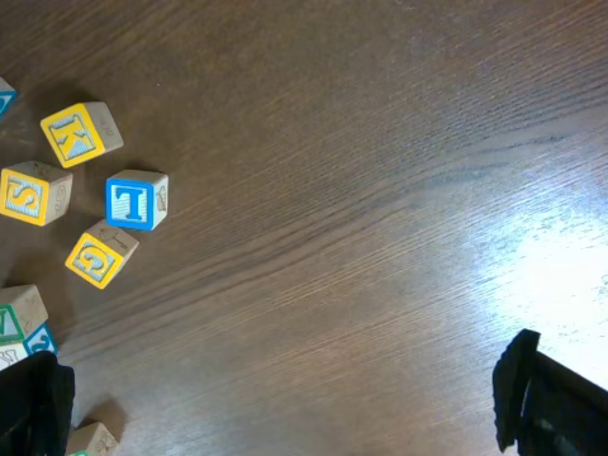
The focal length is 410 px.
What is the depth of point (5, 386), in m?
0.072
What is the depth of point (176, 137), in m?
0.269
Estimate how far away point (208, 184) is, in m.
0.278
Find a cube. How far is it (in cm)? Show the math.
Position in the image: (36, 184)
Endpoints: (26, 222), (41, 163)
Apparent size = sqrt((41 - 26)^2 + (222 - 163)^2) = 61 px
True size ≈ 4.0 cm
Depth = focal length * true size / apparent size = 410 * 4.0 / 61 = 26.9 cm
